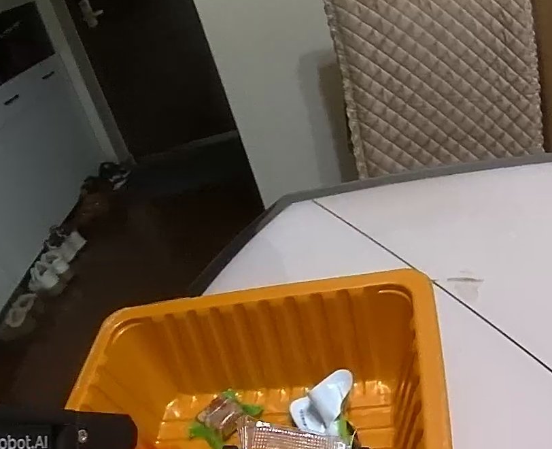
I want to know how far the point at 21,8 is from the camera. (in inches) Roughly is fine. Depth: 97 inches.
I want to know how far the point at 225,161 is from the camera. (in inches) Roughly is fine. Depth: 107 inches.
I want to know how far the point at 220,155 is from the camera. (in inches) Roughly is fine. Depth: 111 inches.
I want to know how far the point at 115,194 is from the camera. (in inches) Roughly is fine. Depth: 111 inches.
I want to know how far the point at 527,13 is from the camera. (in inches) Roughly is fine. Depth: 36 inches.
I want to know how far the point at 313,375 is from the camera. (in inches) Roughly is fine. Depth: 13 inches.
